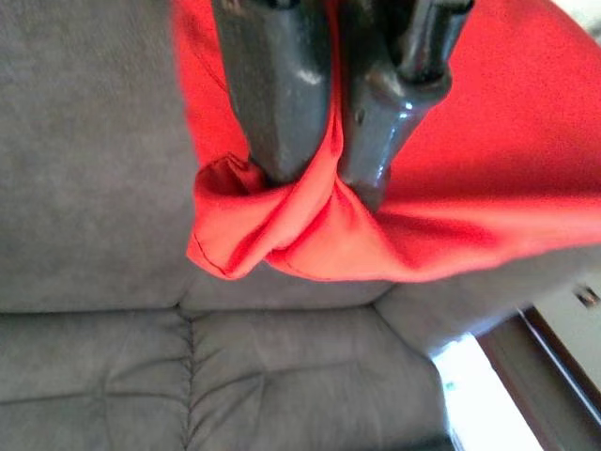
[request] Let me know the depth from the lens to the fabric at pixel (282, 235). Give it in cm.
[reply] That's 7.9 centimeters.
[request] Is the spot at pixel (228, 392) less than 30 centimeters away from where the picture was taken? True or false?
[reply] false
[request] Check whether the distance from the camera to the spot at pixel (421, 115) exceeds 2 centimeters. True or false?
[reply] true
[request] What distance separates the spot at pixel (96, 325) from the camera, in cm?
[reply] It's about 60.5 centimeters away.
